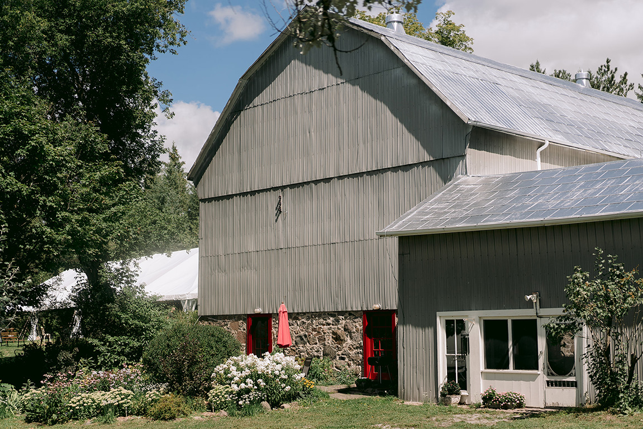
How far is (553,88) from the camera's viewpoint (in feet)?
74.8

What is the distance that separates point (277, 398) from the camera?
14.7 meters

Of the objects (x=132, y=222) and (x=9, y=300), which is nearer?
(x=9, y=300)

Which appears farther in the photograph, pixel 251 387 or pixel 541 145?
pixel 541 145

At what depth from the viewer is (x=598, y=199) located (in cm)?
1325

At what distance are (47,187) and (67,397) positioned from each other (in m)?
6.45

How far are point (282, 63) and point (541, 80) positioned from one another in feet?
28.0

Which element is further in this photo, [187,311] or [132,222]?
[187,311]

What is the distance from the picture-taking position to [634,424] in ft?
35.2

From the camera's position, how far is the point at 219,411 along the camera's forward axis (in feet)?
48.0

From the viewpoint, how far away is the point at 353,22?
19.1 m

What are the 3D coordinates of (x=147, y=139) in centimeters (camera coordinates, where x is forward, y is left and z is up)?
(2800, 680, 292)

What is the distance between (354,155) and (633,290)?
906cm

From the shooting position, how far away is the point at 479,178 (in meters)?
16.7

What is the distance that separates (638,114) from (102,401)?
20.0 metres

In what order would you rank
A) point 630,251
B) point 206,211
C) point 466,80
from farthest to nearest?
point 206,211, point 466,80, point 630,251

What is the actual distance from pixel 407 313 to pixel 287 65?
30.2 ft

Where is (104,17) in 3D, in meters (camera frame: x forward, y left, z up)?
(24.66, 7.47, 6.81)

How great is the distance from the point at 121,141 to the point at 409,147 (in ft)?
45.3

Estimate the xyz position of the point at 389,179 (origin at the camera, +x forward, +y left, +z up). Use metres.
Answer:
(18.53, -1.77, 0.90)

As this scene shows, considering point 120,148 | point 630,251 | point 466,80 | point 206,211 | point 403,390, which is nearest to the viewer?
point 630,251

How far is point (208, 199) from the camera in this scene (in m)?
23.4

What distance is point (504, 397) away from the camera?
1364 cm
